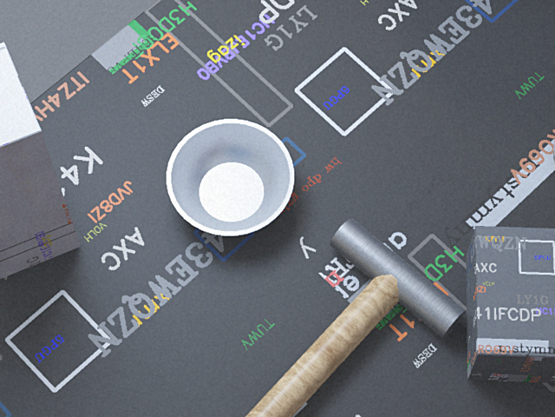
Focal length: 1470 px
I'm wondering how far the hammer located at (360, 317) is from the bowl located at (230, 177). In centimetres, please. Approximately 15.7 cm
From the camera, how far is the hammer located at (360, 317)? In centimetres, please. Approximately 106.8 cm
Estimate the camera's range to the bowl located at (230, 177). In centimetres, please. Approximately 113.6 cm
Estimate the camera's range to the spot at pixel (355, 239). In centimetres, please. Approximately 109.1 cm
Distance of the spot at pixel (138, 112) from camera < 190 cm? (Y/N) Y
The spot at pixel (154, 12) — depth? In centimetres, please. Approximately 119.9 cm
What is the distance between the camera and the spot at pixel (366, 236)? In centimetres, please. Approximately 109.3 cm
